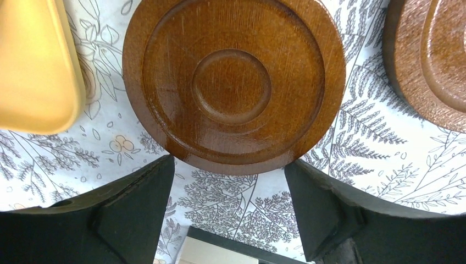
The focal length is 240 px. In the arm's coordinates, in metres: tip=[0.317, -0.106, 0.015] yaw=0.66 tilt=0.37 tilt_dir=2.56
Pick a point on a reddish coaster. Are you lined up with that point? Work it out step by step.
Reddish coaster: at (233, 82)
Where the gripper would land: (230, 164)
Offset right in the picture ≈ 0.002 m
Offset up in the picture ≈ 0.055 m
Picture right, in the arm's axes = (cos(yaw), sin(yaw)) = (cos(0.66), sin(0.66)) = (0.790, 0.613)
Picture up, in the arm's axes = (-sin(yaw), cos(yaw)) = (-0.613, 0.790)
Move = offset right × picture right + offset up × picture up = 0.002 × (0.790, 0.613) + 0.055 × (-0.613, 0.790) = (-0.032, 0.045) m
Goal = tip + move = (0.317, -0.106) + (-0.032, 0.045) = (0.285, -0.061) m
Length of the move = √((-0.032)² + 0.045²) = 0.055 m
Lined up (within 0.02 m)? 0.055 ≥ 0.02, so no
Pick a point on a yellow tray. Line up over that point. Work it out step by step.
Yellow tray: at (33, 66)
Where the gripper would land: (230, 164)
Offset right in the picture ≈ -0.111 m
Offset up in the picture ≈ 0.059 m
Picture right, in the arm's axes = (cos(yaw), sin(yaw)) = (cos(0.66), sin(0.66)) = (0.790, 0.613)
Picture up, in the arm's axes = (-sin(yaw), cos(yaw)) = (-0.613, 0.790)
Move = offset right × picture right + offset up × picture up = -0.111 × (0.790, 0.613) + 0.059 × (-0.613, 0.790) = (-0.124, -0.021) m
Goal = tip + move = (0.317, -0.106) + (-0.124, -0.021) = (0.193, -0.127) m
Length of the move = √((-0.124)² + (-0.021)²) = 0.126 m
Lined up to begin with (within 0.02 m)? 0.126 ≥ 0.02, so no
